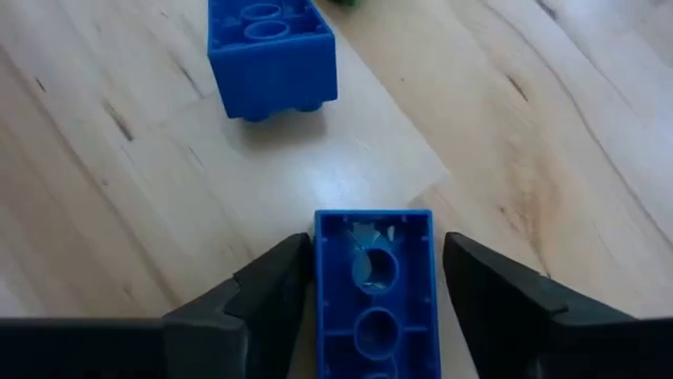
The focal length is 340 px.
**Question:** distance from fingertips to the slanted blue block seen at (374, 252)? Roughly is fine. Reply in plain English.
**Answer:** The gap between the jaw tips and the slanted blue block seen at (374, 252) is about 14 millimeters.

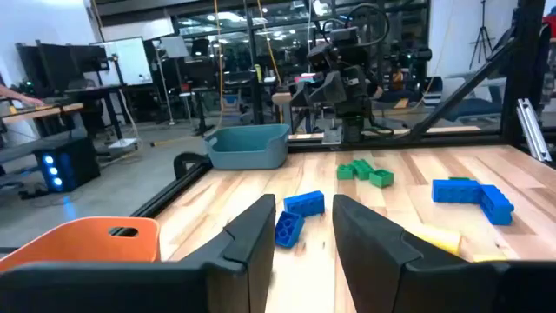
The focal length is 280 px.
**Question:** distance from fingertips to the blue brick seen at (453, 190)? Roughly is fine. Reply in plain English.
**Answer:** The gap between the jaw tips and the blue brick seen at (453, 190) is about 435 millimeters.

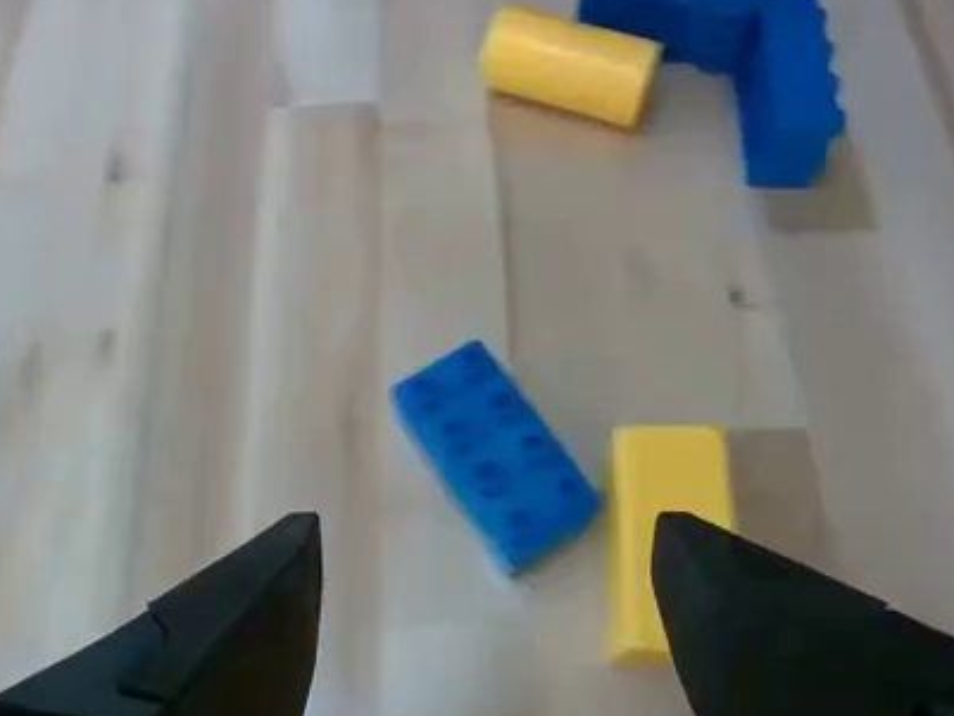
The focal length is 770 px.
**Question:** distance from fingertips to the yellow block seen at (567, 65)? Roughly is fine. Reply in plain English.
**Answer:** The gap between the jaw tips and the yellow block seen at (567, 65) is about 232 millimeters.

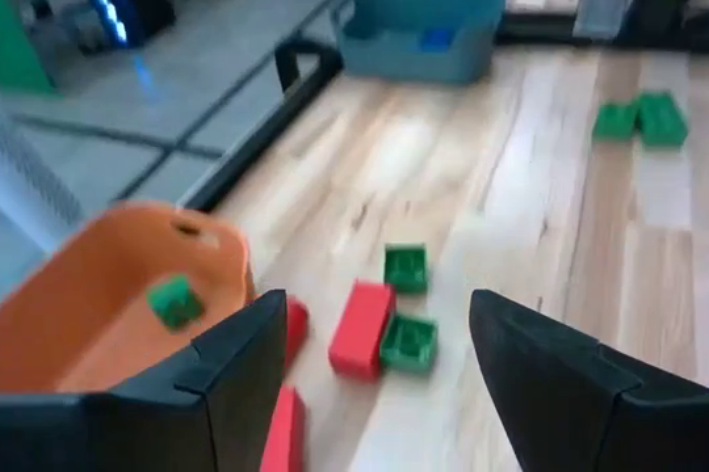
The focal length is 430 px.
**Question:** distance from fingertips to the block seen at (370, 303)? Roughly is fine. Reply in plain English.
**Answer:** The gap between the jaw tips and the block seen at (370, 303) is about 186 millimeters.

